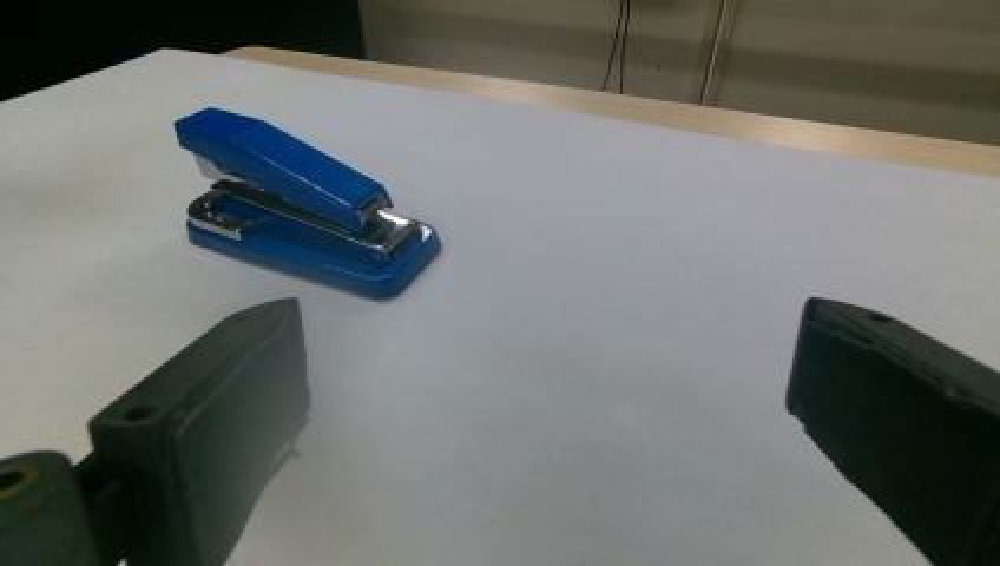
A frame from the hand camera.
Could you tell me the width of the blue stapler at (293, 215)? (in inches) About 2.2 in.
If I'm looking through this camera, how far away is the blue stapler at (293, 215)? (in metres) About 0.240 m.
